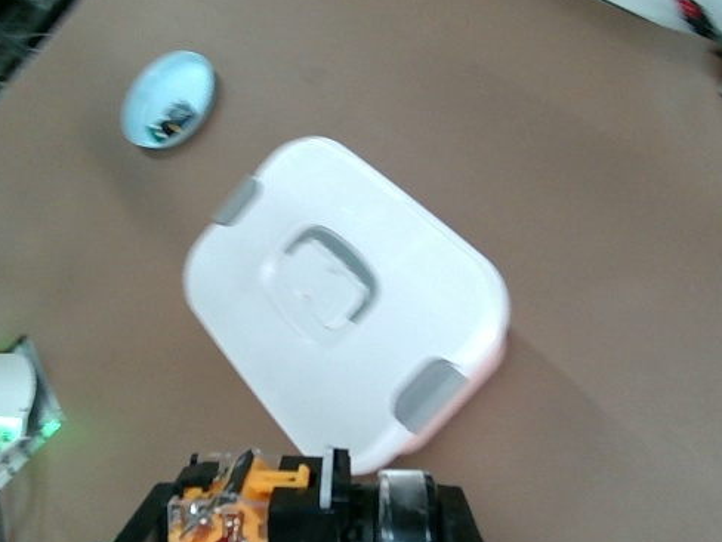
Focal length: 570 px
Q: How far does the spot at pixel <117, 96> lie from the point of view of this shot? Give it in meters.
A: approx. 1.075m
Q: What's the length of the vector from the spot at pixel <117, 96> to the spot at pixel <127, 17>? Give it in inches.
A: approx. 7.8in
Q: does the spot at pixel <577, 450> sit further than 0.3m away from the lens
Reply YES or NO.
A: YES
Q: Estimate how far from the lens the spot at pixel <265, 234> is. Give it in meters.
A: approx. 0.617m
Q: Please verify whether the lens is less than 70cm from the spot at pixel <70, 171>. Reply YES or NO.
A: NO
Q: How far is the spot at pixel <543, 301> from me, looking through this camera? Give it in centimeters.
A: approx. 62.1cm
